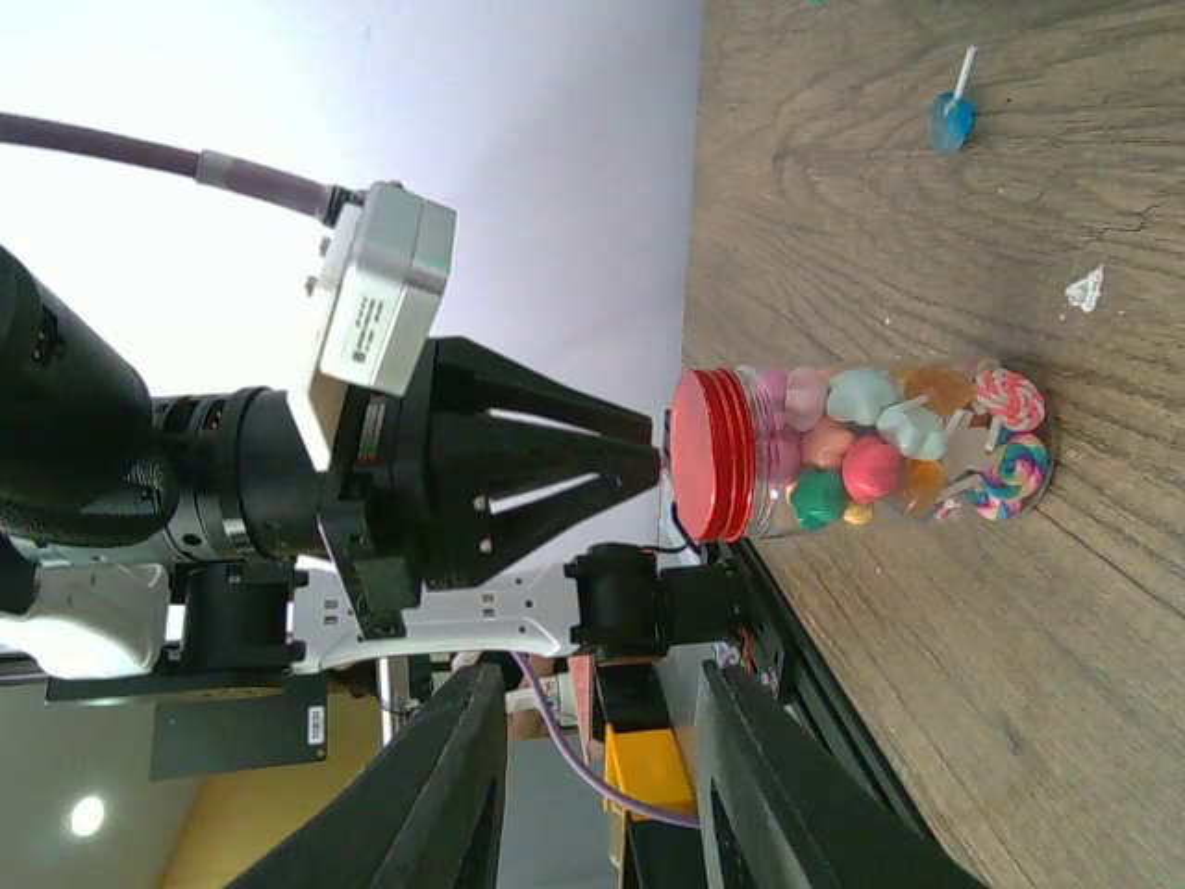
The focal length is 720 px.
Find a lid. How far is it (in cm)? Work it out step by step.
Location: (713, 439)
Opposite edges: (712, 371), (712, 538)
Size in the image = 538 - 371 = 167 px
Real size ≈ 5.7 cm
Depth = focal length × real size / size in the image = 720 × 5.7 / 167 = 24.6 cm
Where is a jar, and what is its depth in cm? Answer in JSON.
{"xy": [804, 449], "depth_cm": 24.5}
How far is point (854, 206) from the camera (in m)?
0.38
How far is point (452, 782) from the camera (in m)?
0.07
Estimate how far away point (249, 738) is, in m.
1.03
